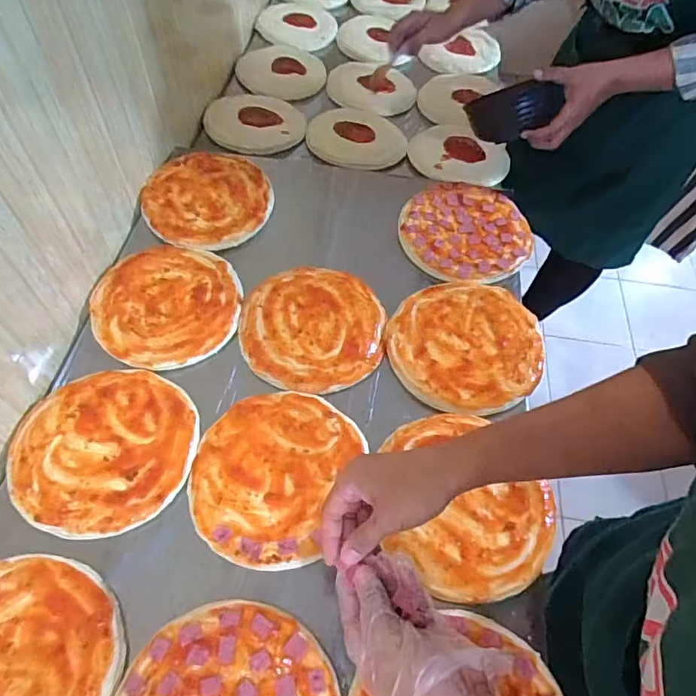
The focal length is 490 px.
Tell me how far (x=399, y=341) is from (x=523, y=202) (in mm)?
606

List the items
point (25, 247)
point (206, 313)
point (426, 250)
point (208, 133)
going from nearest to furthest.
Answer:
1. point (25, 247)
2. point (206, 313)
3. point (426, 250)
4. point (208, 133)

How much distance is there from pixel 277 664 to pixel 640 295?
189.3 cm

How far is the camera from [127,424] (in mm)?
579

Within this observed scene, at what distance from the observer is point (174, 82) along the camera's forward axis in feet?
2.798

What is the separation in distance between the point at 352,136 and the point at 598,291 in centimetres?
130.7

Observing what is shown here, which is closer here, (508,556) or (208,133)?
(508,556)

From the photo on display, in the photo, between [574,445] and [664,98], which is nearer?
[574,445]

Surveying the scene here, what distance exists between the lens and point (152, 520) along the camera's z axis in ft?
1.748

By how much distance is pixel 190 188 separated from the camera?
2.532ft

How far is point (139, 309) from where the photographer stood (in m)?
0.661

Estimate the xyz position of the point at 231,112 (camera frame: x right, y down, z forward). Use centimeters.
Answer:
(-23.3, -47.0, 96.7)

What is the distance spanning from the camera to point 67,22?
54.2cm

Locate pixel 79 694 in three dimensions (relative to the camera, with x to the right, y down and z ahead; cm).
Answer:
(-23.8, 30.8, 43.3)

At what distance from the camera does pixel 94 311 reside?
65.3 cm

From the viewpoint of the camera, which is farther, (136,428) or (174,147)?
(174,147)

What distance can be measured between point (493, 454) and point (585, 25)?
0.918 meters

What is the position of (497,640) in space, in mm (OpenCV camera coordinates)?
(143, 278, 465)

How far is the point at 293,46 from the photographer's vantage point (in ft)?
3.729

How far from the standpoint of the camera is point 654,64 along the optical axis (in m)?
0.718

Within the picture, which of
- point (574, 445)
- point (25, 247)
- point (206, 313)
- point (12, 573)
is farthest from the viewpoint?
point (206, 313)

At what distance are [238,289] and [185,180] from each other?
233 mm

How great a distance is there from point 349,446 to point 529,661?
0.888 ft
